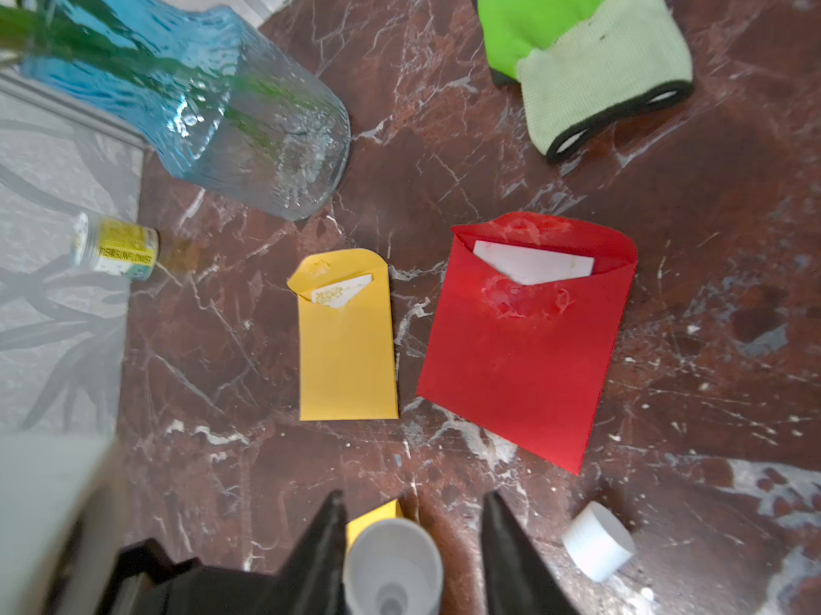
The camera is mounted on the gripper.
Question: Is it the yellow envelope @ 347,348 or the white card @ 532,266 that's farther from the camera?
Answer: That's the yellow envelope.

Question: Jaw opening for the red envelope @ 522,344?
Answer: My estimate is 10.8 cm.

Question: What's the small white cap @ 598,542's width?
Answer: Around 2.8 cm, I'd say.

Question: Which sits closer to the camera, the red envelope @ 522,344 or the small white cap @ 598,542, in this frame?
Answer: Should be the small white cap.

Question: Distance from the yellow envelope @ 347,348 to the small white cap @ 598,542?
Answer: About 20.4 cm, straight-line.

